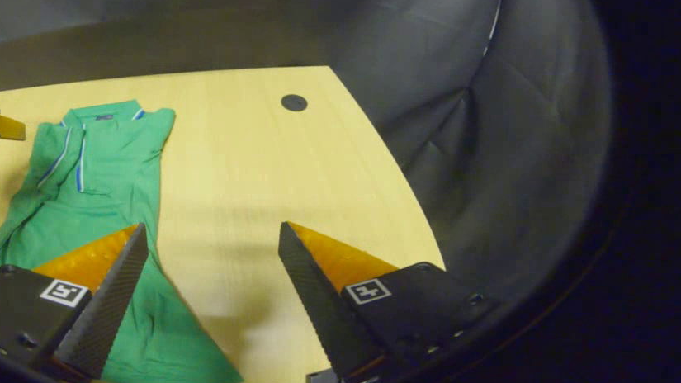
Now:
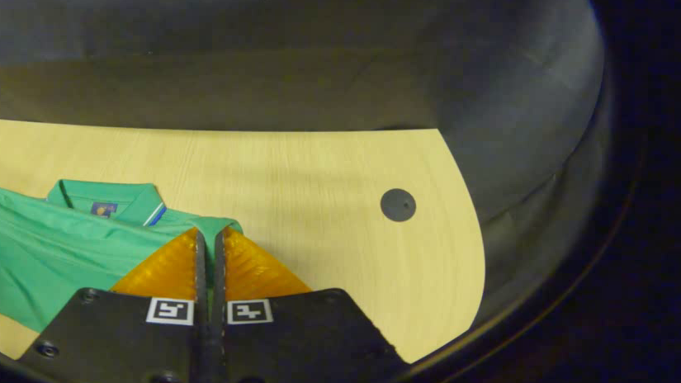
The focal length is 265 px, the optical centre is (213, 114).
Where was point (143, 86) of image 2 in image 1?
[128, 42]
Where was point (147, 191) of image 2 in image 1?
[131, 104]
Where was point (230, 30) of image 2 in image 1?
[177, 5]
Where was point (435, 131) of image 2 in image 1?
[326, 67]
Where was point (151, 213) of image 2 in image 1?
[135, 114]
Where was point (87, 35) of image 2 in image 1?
[99, 11]
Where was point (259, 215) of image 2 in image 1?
[202, 109]
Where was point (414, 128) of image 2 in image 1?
[310, 65]
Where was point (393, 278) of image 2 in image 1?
[298, 138]
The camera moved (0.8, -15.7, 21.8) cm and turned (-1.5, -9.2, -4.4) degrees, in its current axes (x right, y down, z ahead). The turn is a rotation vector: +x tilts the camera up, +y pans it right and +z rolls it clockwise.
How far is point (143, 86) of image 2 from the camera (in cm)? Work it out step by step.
In image 1: (128, 42)
Lens distortion: too large to triangulate
Depth by eye ≈ 32.0 cm
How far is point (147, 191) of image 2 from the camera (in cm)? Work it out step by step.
In image 1: (131, 104)
Lens distortion: too large to triangulate
Depth by eye ≈ 31.9 cm
